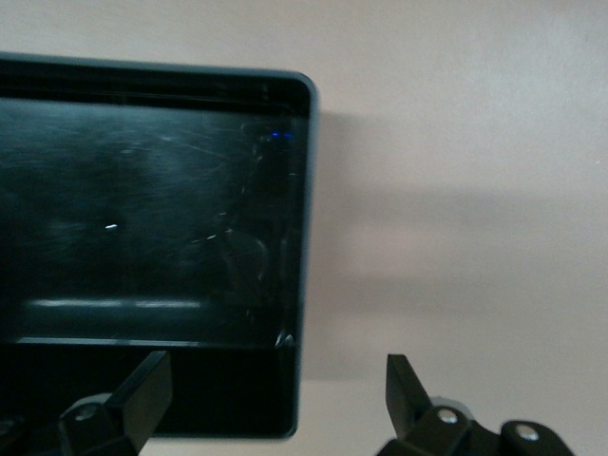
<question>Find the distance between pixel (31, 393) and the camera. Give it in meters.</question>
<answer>0.289 m.</answer>
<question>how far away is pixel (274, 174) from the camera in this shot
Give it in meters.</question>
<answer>0.300 m.</answer>
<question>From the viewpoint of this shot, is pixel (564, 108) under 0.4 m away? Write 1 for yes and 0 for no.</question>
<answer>1</answer>
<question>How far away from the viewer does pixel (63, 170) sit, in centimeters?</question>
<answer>29.1 cm.</answer>
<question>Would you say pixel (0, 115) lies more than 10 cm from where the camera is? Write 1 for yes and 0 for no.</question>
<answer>1</answer>
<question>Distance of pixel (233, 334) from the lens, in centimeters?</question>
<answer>33.6 cm.</answer>
